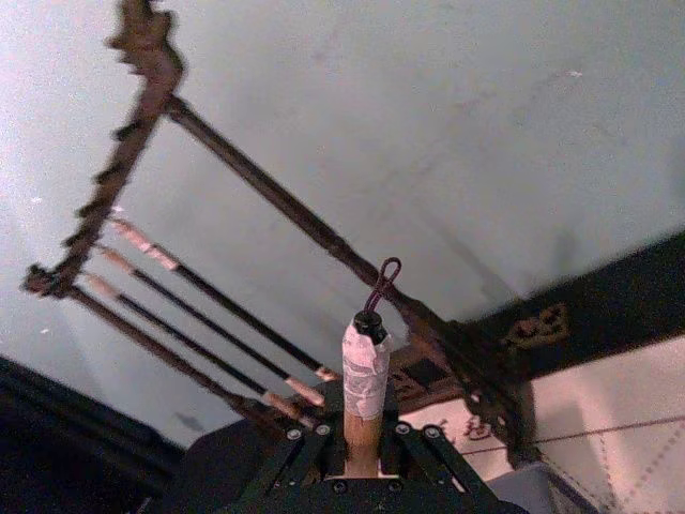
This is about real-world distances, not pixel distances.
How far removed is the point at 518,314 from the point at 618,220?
4.85 inches

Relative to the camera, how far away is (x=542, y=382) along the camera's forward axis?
1.094ft

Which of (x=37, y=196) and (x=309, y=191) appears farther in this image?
(x=37, y=196)

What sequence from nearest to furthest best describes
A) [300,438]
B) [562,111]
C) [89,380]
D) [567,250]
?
1. [300,438]
2. [562,111]
3. [567,250]
4. [89,380]

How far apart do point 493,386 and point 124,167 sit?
0.29m

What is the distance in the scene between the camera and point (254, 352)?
1.171 feet

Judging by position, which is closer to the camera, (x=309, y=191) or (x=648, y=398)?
(x=648, y=398)

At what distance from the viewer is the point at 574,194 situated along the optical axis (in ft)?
1.09

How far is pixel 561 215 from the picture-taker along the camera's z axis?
1.139ft

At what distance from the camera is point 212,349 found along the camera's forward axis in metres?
0.65

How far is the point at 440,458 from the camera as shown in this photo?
136mm

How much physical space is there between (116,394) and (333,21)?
0.88 metres

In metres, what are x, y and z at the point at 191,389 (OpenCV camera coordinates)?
(-0.272, 0.241, 0.767)

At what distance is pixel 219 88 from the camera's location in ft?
1.14

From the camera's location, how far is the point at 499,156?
32.7 cm

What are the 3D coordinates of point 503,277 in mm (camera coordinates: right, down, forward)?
(158, 20, 407)

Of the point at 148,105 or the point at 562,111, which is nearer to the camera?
the point at 148,105

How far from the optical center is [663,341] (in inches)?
10.96

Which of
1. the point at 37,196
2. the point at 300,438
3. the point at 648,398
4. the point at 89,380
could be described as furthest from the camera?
the point at 89,380

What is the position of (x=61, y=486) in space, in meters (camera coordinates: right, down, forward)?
(-0.582, 0.480, 0.873)

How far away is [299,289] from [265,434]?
6.35 inches

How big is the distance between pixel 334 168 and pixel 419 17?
0.450ft

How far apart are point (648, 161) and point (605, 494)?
0.23 meters
